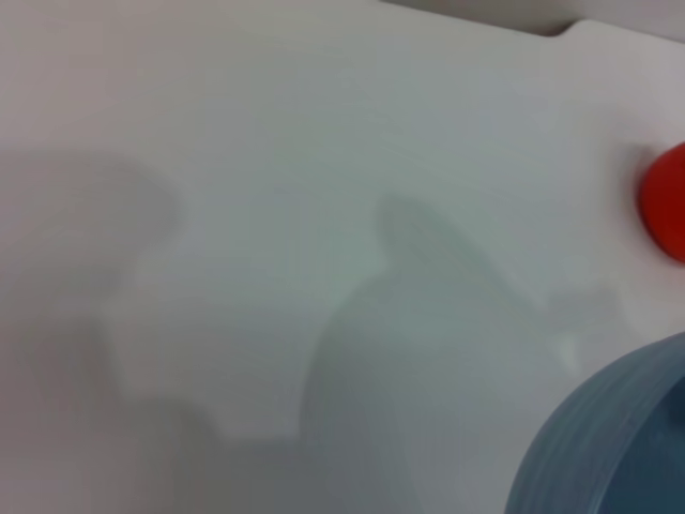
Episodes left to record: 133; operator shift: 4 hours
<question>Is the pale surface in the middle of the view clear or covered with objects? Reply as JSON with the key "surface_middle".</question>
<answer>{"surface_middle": "clear"}</answer>
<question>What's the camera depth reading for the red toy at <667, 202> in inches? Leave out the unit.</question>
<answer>15.3</answer>
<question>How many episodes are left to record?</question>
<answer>There are 133 episodes left to record.</answer>
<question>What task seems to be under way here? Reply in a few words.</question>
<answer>Unclear; possibly tabletop object handling</answer>
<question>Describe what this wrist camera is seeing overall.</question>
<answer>The view looks down on a plain, pale surface with soft grey shadows across it. Part of a rounded blue-grey object, possibly a bowl or cup, enters at the lower right, and part of a smooth red object sits at the right edge above it. Most of the surface is empty.</answer>
